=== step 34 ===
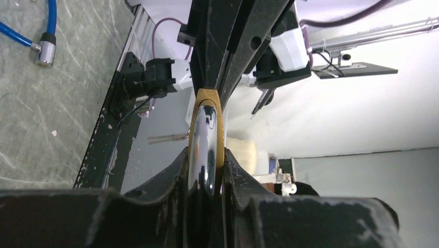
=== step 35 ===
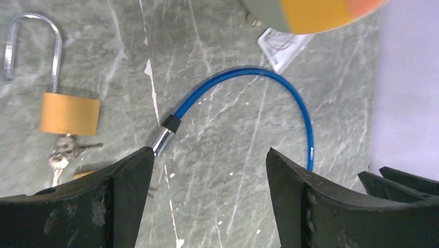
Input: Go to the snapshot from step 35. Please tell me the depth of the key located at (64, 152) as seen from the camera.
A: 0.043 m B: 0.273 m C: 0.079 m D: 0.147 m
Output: B
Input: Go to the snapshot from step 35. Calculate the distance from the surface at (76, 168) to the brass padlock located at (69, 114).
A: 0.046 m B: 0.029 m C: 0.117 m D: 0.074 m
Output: D
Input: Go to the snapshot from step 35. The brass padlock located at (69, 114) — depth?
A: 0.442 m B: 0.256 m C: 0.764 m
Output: B
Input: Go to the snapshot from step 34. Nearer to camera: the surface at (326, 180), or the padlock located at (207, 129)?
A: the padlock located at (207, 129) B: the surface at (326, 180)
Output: A
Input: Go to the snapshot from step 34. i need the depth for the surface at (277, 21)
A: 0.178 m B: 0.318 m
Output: A
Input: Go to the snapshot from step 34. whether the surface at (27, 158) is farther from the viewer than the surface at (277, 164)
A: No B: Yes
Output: A
